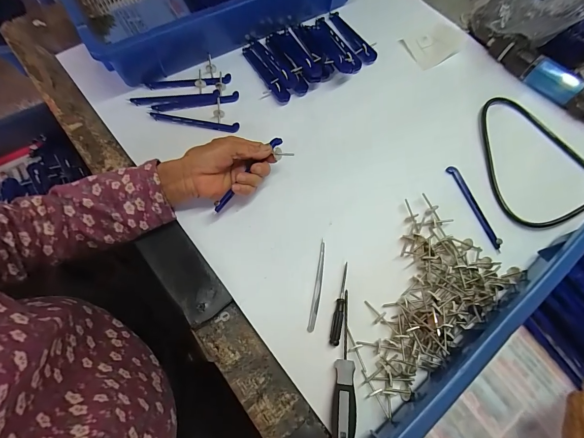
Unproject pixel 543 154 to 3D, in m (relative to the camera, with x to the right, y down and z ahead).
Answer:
(0.367, -0.095, 0.430)

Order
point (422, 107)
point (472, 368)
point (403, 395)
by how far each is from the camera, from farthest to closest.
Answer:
point (422, 107) → point (403, 395) → point (472, 368)

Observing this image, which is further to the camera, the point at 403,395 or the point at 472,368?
the point at 403,395

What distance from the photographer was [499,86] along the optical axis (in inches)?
18.23

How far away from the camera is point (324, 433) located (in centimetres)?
29.4

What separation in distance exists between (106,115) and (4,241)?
0.229 metres

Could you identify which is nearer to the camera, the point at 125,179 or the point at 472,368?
the point at 472,368

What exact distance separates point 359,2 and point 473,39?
20.3cm

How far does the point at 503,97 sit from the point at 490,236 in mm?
235

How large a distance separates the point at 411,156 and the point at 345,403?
32.2cm

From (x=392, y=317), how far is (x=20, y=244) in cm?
39.6

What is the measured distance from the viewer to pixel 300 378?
310 mm

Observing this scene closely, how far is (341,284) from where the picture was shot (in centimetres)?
34.6

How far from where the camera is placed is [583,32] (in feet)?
1.438

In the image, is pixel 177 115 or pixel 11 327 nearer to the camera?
pixel 11 327

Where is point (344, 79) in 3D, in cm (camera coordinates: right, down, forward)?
(8.1, -21.9, 46.0)

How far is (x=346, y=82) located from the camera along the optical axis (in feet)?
1.507

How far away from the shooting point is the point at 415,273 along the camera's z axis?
356mm

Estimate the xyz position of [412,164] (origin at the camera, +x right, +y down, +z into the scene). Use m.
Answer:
(0.169, -0.076, 0.415)

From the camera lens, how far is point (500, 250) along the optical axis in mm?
372

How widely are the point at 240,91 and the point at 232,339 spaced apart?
348 mm

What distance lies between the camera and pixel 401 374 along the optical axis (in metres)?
0.311

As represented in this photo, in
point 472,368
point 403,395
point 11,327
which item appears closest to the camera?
point 11,327
